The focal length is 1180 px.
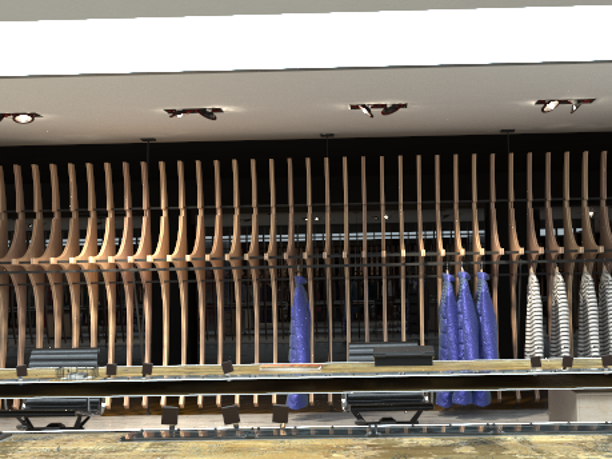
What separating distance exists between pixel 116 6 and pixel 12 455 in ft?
8.67

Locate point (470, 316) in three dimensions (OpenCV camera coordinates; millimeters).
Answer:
(1486, 791, 10641)

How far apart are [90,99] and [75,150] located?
4668 mm

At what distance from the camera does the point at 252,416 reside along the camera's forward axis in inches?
444

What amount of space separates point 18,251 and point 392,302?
790cm

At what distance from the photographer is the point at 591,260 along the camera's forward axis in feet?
35.9

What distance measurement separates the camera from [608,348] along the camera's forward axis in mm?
10726

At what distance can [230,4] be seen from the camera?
18.5ft

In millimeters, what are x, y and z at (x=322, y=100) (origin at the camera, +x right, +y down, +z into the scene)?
(135, -1065, 9848)

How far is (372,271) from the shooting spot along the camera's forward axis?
18.5 meters

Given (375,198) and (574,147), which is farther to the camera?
(375,198)

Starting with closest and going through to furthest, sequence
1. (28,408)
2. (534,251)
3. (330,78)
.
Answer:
1. (28,408)
2. (330,78)
3. (534,251)

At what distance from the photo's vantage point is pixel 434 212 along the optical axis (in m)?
18.5

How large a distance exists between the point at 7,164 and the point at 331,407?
20.9 feet

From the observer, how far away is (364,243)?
458 inches

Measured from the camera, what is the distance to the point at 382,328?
728 inches

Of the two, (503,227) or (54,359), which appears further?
(503,227)

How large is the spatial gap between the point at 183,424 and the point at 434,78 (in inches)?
160

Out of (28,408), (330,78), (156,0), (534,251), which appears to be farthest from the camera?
(534,251)

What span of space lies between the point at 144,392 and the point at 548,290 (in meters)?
6.02

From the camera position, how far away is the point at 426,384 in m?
6.75

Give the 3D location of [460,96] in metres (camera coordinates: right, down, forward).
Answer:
(1.28, -1.09, 9.75)

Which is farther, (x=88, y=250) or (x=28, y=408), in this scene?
(x=88, y=250)
